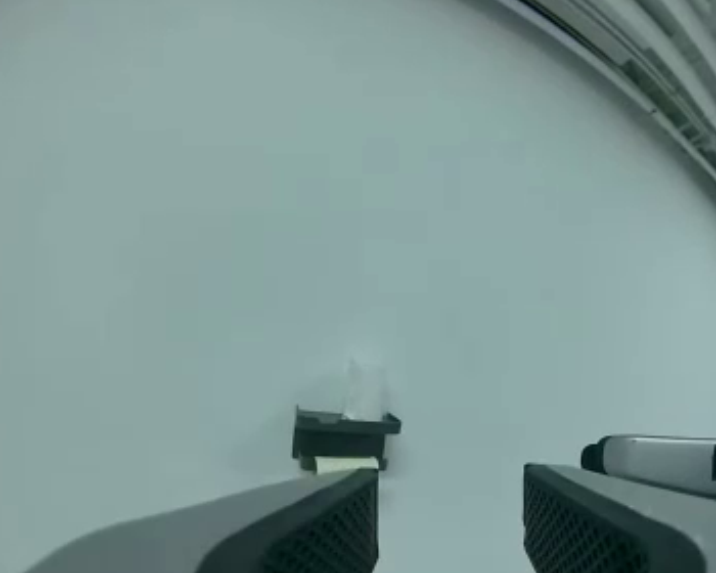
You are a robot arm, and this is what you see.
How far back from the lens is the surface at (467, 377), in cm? That's 66 cm.
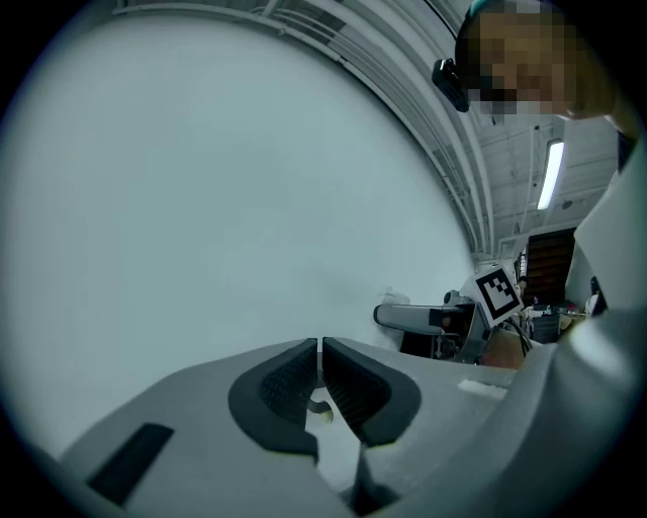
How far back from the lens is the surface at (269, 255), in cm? That's 28 cm.
